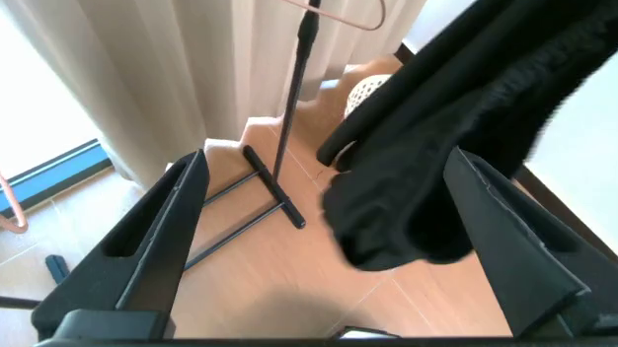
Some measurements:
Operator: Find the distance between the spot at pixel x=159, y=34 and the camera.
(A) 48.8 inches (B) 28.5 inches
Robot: (B)
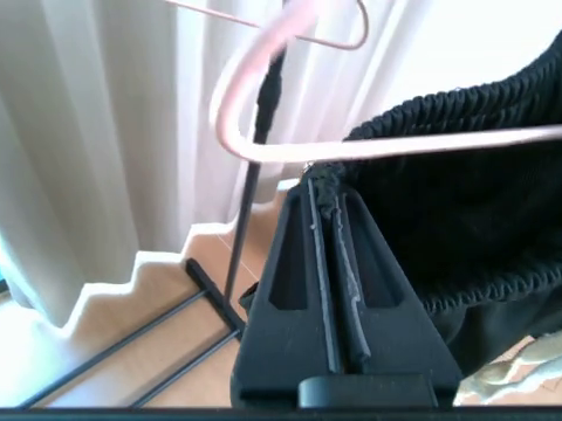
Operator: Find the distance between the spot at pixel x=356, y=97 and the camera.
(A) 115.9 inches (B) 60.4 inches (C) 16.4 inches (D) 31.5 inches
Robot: (B)
